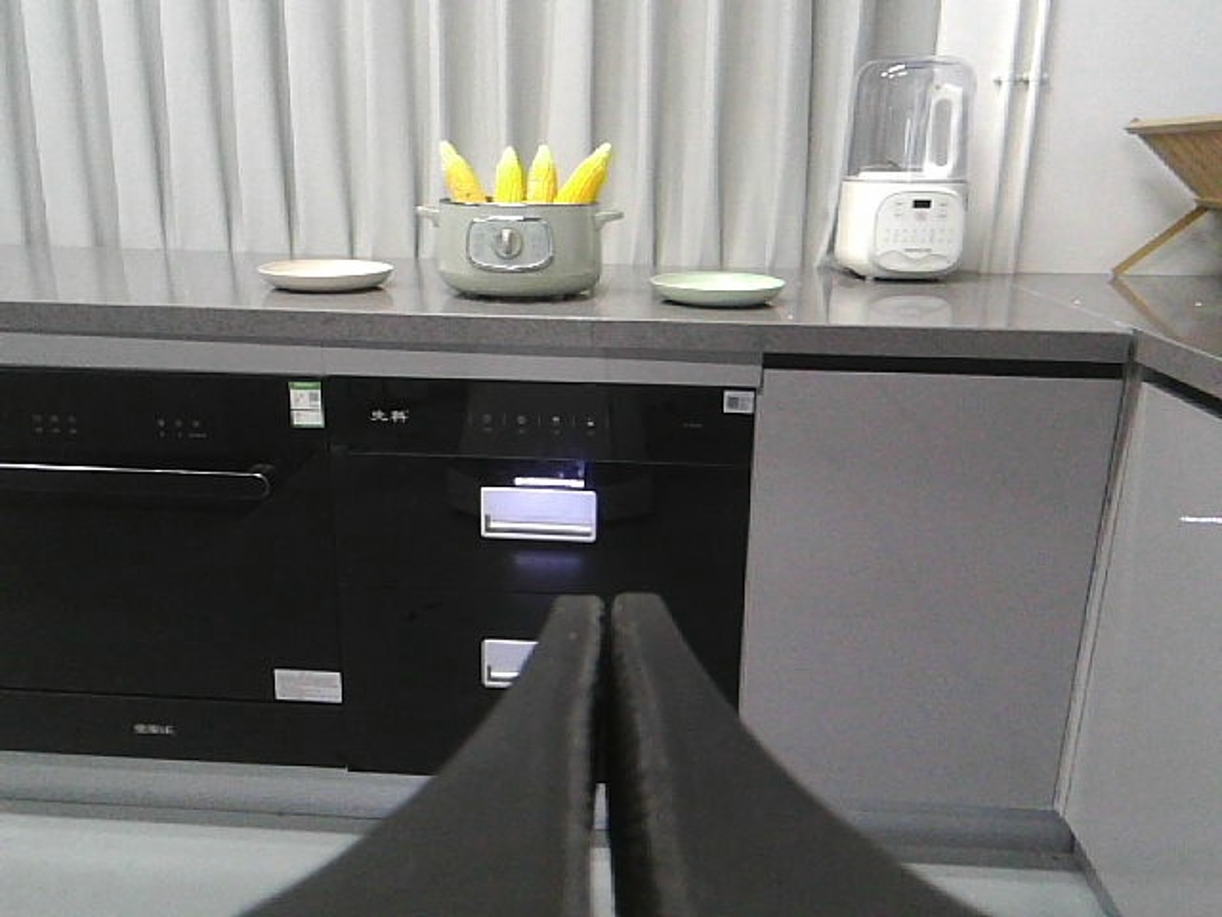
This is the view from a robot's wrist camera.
Is the white blender seen at (902, 224) neither left of the centre nor in the exact middle of the photo?
(a) no
(b) yes
(b)
Which way should the white plate seen at (312, 276) slide to get farther from the centre of the photo, right or left?
(a) left
(b) right
(a)
